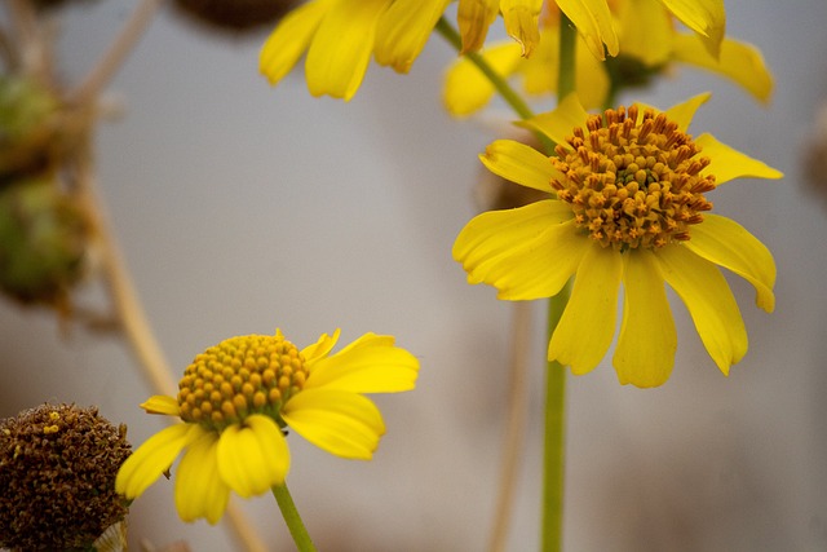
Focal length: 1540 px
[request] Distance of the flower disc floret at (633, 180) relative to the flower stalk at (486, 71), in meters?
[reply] 0.019 m
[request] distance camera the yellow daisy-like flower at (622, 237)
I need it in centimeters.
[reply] 12.6 cm
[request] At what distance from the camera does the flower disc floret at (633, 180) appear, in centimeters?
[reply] 12.9 cm
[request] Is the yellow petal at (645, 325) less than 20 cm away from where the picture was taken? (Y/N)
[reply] Y
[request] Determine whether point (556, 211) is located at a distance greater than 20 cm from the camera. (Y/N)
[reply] N
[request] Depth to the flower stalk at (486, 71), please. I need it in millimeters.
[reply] 139 mm
